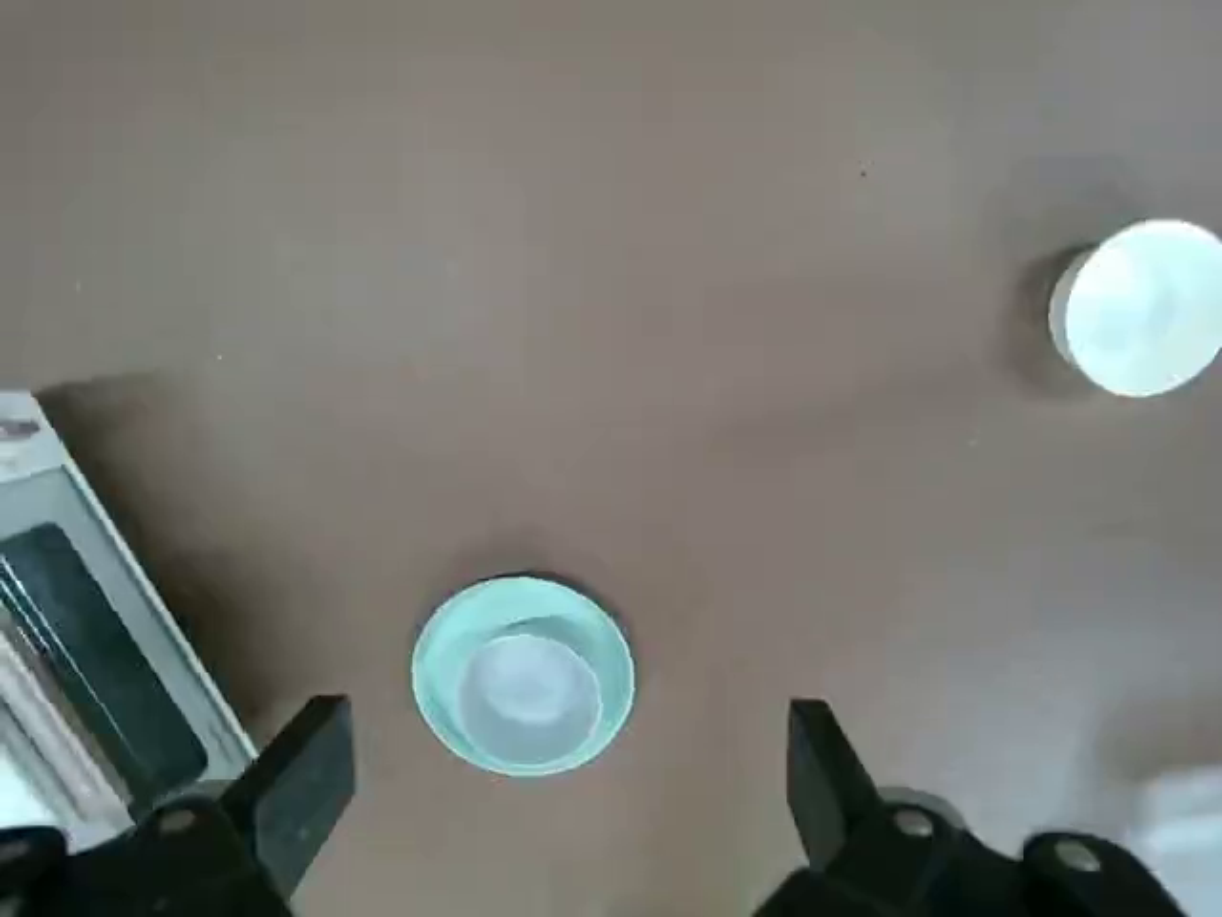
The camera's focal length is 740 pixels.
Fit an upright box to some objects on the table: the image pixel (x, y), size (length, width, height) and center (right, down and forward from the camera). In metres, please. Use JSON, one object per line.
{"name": "mint green bowl", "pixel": [487, 610], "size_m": [0.185, 0.175, 0.016], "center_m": [-0.076, 0.185, 0.634]}
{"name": "white cup", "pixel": [526, 698], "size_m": [0.122, 0.120, 0.019], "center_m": [-0.072, 0.207, 0.638]}

